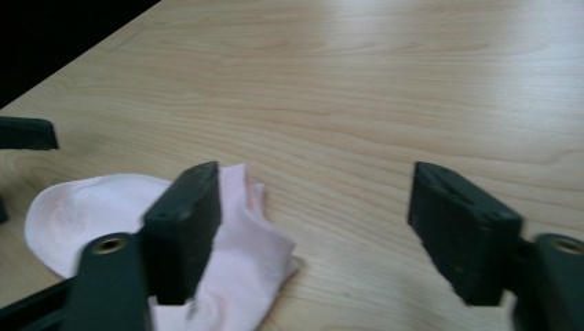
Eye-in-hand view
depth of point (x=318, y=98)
0.231 metres
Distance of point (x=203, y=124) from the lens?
0.251 metres
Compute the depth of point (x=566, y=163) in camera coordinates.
0.143 metres
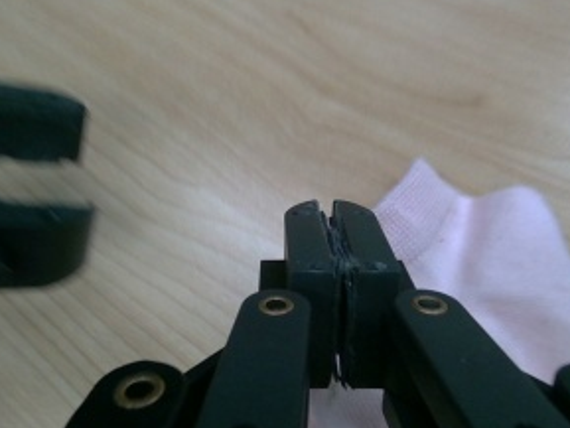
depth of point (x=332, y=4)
0.201 metres
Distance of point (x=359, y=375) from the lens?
0.080 metres
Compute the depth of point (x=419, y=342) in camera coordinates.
0.063 metres
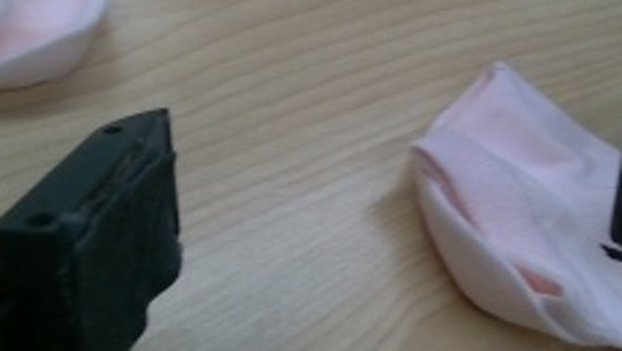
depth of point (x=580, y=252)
0.146 metres
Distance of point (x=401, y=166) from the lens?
0.175 metres
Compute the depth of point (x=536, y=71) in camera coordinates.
0.216 metres
